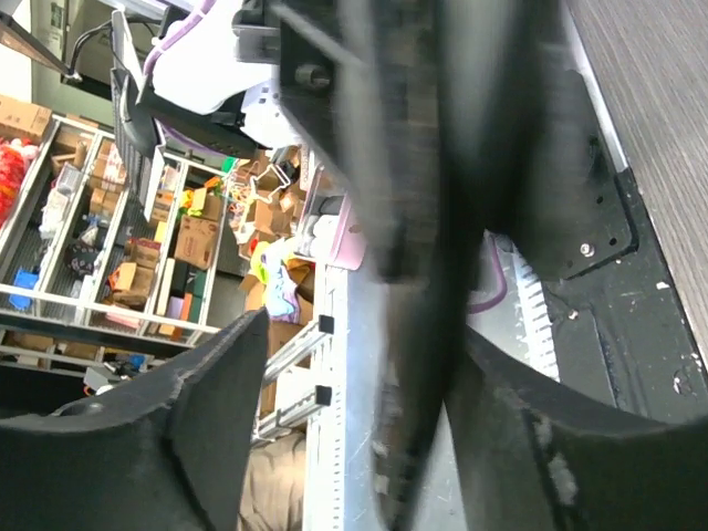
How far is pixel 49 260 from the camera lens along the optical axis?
331.9cm

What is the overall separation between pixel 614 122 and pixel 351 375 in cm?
45.8

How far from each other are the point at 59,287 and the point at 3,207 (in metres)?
0.624

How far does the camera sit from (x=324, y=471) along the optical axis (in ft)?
2.219

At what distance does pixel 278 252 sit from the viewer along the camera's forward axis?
111.59 inches

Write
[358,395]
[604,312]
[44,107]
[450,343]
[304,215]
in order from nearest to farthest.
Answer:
1. [450,343]
2. [604,312]
3. [358,395]
4. [304,215]
5. [44,107]

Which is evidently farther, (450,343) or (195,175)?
(195,175)

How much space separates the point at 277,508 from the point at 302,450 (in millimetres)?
131

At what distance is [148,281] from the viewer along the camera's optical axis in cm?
362.8

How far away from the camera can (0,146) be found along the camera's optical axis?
3.323 metres

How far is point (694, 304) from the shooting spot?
0.997 ft

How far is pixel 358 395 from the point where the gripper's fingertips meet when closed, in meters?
0.527

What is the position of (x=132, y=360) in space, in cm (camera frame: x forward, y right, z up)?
(347.6, -160.6, -68.6)

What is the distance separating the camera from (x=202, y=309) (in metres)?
3.699

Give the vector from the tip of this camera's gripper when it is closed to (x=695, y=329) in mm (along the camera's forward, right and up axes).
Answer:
(151, 220, -24)

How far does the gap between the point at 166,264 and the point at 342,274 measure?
3221 millimetres

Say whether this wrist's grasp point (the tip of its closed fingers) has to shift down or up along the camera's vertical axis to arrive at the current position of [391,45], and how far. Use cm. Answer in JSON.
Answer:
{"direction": "up", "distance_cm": 5.3}

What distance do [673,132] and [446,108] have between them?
36.2cm

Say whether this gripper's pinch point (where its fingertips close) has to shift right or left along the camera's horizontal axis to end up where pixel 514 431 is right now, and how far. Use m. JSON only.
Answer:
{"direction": "right", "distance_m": 0.026}

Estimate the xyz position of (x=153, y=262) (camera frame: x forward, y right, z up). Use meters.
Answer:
(3.680, -1.536, 0.021)

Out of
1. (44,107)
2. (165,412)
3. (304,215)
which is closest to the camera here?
(165,412)

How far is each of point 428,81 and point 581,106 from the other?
0.426m

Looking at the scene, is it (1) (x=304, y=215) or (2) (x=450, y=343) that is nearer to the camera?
(2) (x=450, y=343)

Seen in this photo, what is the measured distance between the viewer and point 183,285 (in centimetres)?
375.5

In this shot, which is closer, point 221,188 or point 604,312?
point 604,312

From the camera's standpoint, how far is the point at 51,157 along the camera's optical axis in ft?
11.804

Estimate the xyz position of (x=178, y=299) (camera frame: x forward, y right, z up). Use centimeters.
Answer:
(369.5, -134.7, -26.0)
